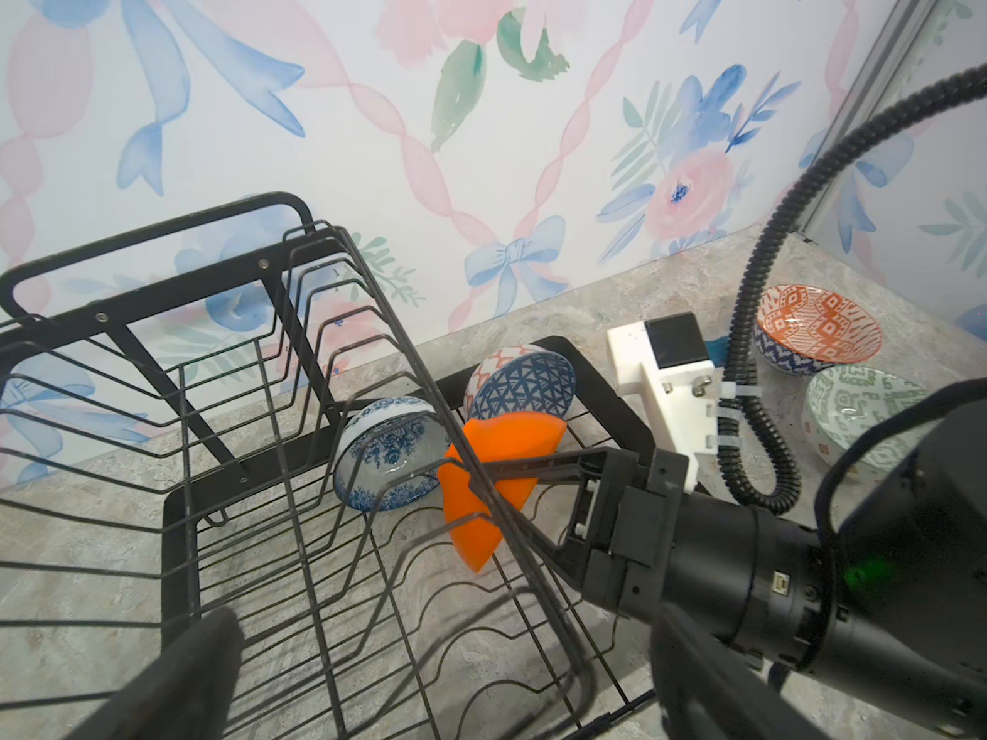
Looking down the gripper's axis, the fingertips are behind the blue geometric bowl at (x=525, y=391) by 297 mm.
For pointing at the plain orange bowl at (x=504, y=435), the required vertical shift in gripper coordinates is down.
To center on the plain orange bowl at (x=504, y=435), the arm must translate right.
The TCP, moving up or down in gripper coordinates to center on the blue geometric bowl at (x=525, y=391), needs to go 96 mm down.
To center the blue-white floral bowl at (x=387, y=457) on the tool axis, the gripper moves 55 mm to the left and 159 mm down.
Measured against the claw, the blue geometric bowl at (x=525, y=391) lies right.
